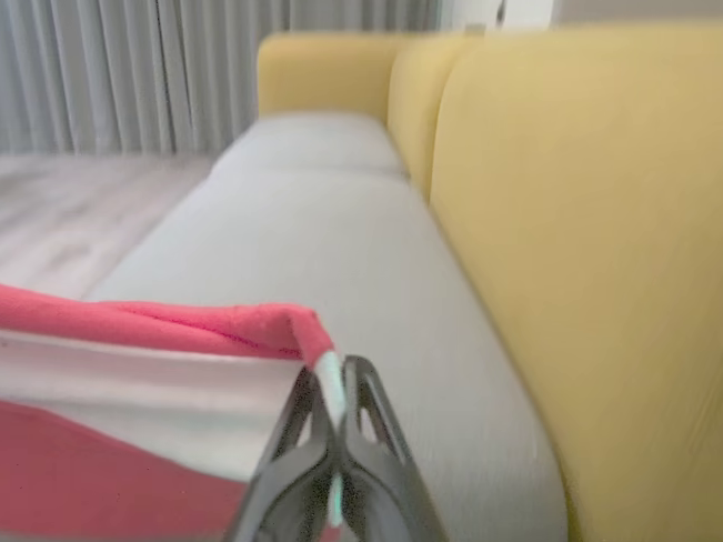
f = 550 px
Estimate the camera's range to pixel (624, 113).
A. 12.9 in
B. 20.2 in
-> B. 20.2 in
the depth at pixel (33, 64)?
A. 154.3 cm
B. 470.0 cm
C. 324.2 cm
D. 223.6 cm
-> C. 324.2 cm
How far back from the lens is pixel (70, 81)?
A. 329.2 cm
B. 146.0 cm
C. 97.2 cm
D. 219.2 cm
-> A. 329.2 cm
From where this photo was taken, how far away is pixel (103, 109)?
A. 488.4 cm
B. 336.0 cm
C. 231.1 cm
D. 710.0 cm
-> B. 336.0 cm
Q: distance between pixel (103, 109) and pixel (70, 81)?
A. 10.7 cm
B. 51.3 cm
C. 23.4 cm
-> C. 23.4 cm
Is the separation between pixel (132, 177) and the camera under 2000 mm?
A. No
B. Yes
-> A. No
